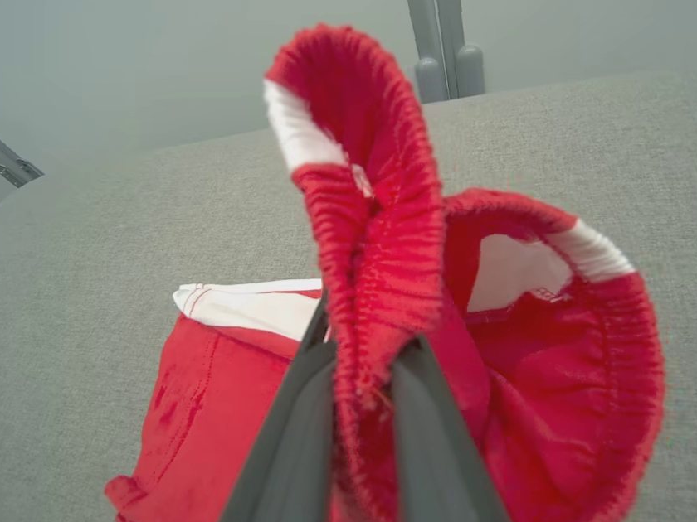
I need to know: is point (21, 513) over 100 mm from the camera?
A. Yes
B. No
A.
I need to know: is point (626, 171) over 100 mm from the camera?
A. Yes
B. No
A.
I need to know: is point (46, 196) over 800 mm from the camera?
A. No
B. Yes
A.
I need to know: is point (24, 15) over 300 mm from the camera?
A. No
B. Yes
B.
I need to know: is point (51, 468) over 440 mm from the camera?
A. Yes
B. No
B.
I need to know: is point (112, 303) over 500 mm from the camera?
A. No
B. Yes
A.
